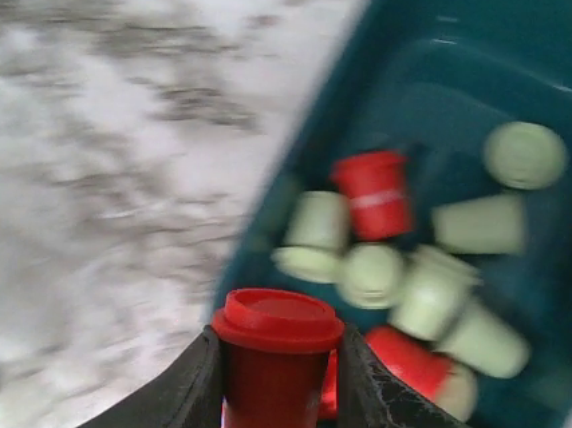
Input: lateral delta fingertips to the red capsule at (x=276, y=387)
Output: right by 0.003 m
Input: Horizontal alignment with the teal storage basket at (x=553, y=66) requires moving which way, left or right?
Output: right
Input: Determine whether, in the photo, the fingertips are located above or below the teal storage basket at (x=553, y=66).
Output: below
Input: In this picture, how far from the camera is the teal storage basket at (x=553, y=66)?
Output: around 0.281 m
